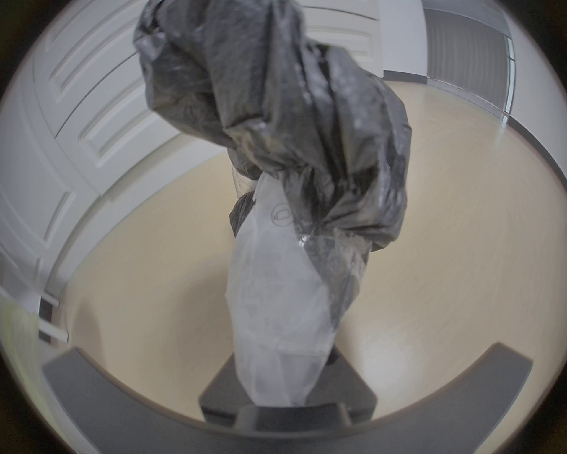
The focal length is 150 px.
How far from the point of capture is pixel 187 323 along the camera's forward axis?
10.6cm

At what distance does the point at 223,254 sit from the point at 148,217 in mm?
220

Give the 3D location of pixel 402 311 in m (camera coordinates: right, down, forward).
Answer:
(0.081, 0.057, 0.079)

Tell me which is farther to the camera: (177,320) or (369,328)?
(177,320)

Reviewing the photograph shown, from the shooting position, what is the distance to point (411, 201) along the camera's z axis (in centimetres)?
12.7

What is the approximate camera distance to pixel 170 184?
0.281 m

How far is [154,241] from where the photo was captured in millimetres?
181

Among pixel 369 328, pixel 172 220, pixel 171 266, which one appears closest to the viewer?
pixel 369 328

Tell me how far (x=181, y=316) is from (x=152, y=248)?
12.2cm

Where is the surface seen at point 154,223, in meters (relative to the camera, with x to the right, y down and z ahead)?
(-0.217, -0.006, 0.209)

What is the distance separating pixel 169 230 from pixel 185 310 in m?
0.124

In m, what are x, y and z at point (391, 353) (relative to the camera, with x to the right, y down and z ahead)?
(0.068, 0.079, 0.067)

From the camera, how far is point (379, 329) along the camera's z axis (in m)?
0.078

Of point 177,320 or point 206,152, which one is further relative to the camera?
point 206,152

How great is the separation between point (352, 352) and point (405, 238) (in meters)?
0.097

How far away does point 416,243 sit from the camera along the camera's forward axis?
0.339 ft

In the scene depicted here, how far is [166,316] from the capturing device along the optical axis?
0.113 meters

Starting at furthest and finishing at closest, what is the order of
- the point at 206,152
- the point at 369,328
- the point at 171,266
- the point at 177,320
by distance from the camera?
the point at 206,152 > the point at 171,266 > the point at 177,320 > the point at 369,328

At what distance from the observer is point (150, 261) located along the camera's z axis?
0.529ft

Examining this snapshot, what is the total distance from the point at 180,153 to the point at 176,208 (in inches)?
5.46

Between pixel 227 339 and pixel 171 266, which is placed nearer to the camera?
pixel 227 339

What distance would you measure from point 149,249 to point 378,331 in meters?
0.275

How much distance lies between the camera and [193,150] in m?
0.271
